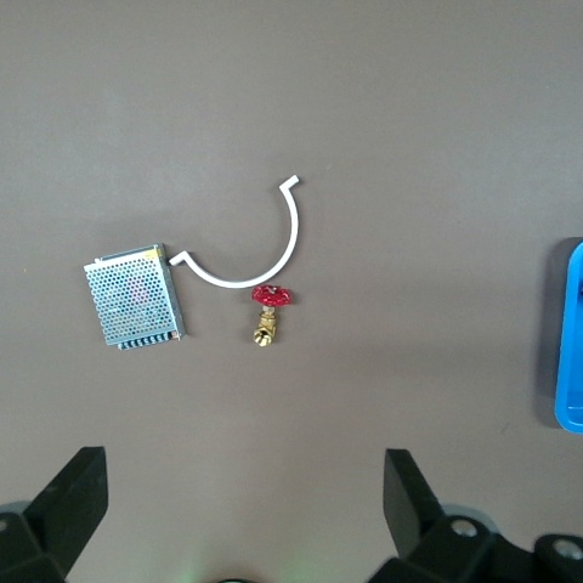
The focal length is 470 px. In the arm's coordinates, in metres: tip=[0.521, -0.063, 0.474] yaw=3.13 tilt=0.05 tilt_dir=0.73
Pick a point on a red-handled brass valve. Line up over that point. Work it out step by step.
Red-handled brass valve: pixel (272, 296)
Where the gripper would land: (279, 303)
Gap right in the picture ≈ -0.008 m
Gap up in the picture ≈ 0.008 m
Picture right, in the arm's axes = (cos(yaw), sin(yaw)) = (cos(3.13), sin(3.13)) = (-1.000, 0.012)
Picture up, in the arm's axes = (-sin(yaw), cos(yaw)) = (-0.012, -1.000)
Move = gap right × picture right + gap up × picture up = -0.008 × (-1.000, 0.012) + 0.008 × (-0.012, -1.000) = (0.008, -0.008) m
Target = tip + move = (0.521, -0.063) + (0.008, -0.008) = (0.529, -0.071) m
Length of the move = √(0.008² + (-0.008)²) = 0.011 m
Lined up before the move (within 0.02 m)? 0.011 < 0.02, so yes
